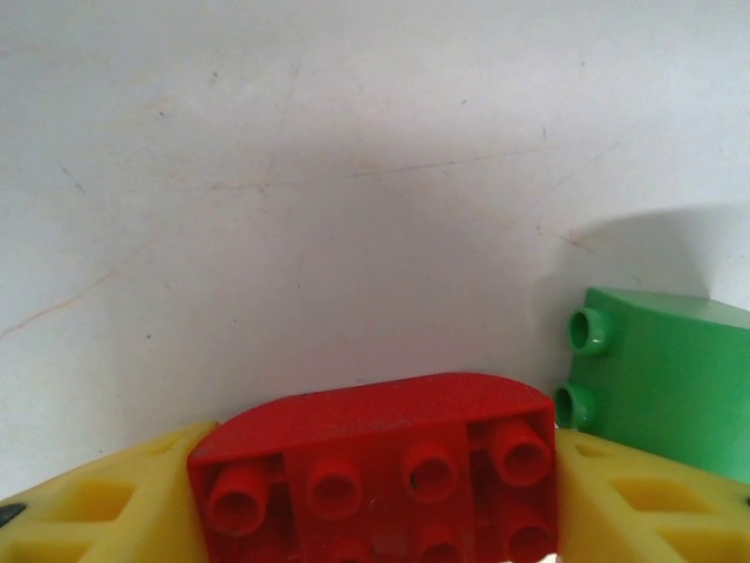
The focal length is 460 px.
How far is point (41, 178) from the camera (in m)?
0.081
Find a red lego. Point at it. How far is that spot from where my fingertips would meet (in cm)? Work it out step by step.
Where the fingertips would meet: at (383, 452), depth ~ 9.4 cm
Red lego: at (425, 469), depth ~ 7.6 cm
Forward = object depth - fingertip depth = 7.6 - 9.4 = -1.8 cm
Right of the fingertips ~ 0.7 cm
Down from the fingertips ~ -0.4 cm
Total distance = sqrt(forward**2 + right**2 + down**2) = sqrt((-1.8)**2 + 0.7**2 + (-0.4)**2) = 2.0 cm
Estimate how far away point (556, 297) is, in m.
0.094
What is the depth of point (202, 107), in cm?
8.1
